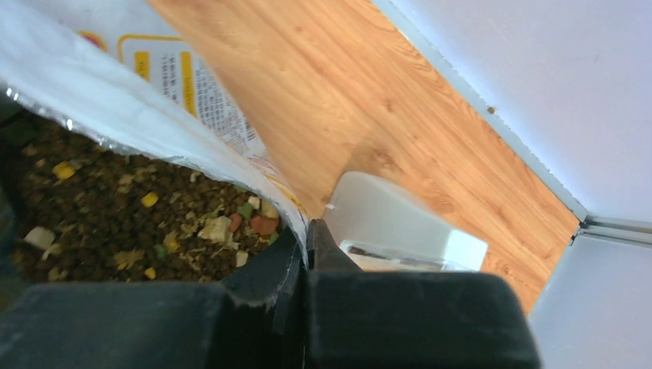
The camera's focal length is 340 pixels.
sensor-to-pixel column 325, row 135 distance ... 16.6 inches.
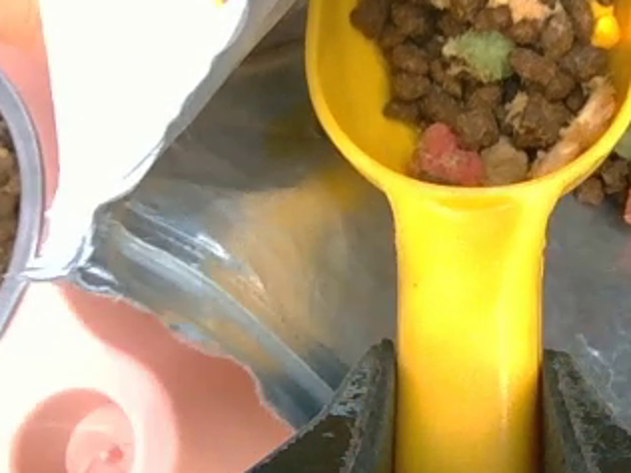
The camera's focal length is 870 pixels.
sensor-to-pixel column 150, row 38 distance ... 5.4 inches.
